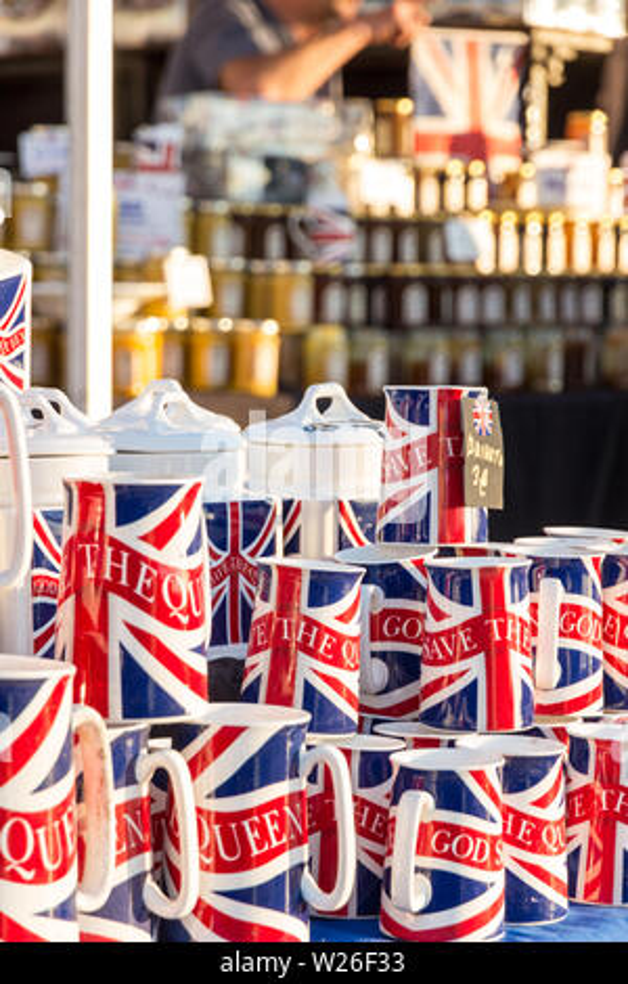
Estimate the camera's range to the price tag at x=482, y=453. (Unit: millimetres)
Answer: 1703
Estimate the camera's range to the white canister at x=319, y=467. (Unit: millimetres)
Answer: 1781
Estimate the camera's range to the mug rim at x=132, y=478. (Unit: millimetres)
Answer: 1456
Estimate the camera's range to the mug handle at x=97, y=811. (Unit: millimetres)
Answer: 1361
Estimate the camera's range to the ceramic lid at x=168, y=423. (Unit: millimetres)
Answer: 1698
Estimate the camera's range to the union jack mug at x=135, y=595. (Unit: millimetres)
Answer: 1423
